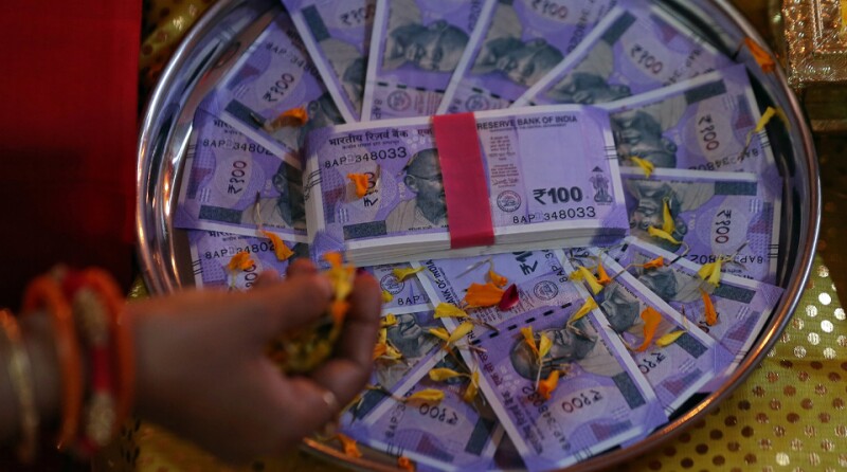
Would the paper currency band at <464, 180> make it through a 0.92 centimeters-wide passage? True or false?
false
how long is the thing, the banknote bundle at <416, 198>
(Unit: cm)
15.0 centimeters
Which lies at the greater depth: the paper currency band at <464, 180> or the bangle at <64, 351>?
the paper currency band
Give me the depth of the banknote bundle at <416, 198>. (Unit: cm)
57.0 centimeters
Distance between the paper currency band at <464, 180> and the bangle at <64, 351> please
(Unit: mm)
236 millimeters
